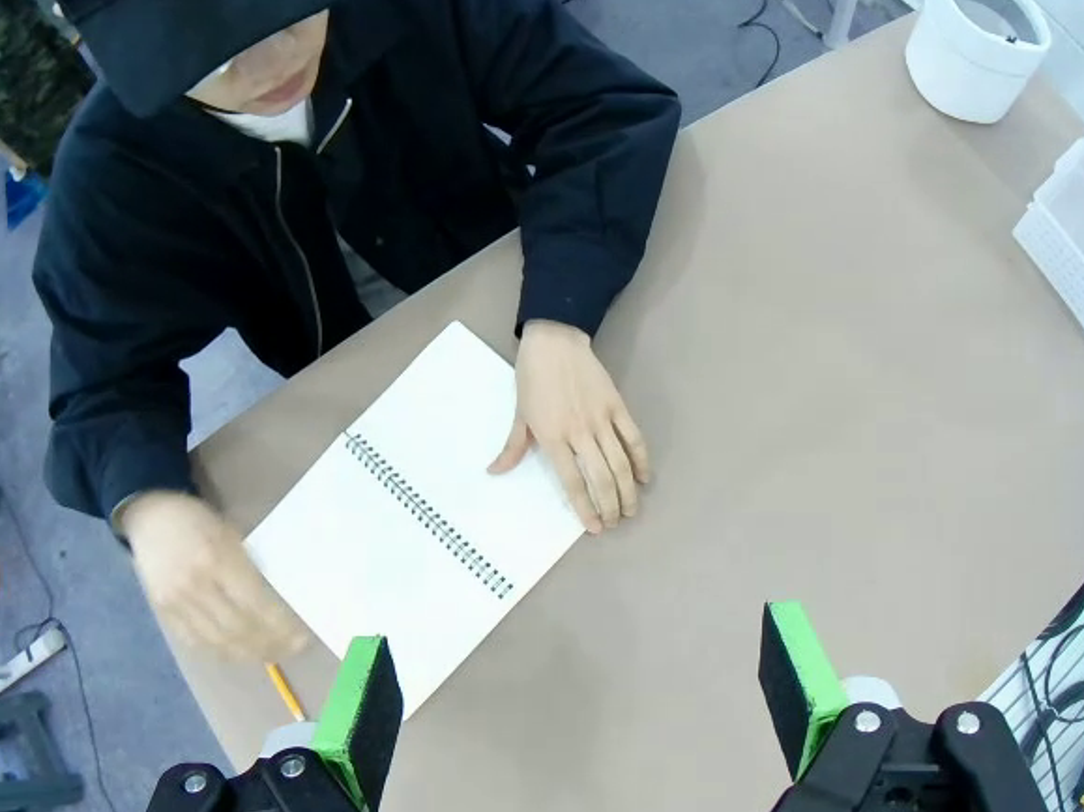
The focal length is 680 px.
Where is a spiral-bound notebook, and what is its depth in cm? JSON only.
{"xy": [397, 543], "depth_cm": 55.7}
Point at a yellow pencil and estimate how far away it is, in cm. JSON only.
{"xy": [274, 670], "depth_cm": 54.5}
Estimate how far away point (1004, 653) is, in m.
0.47
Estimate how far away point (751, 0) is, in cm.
172.6
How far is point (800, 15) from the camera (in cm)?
168.1
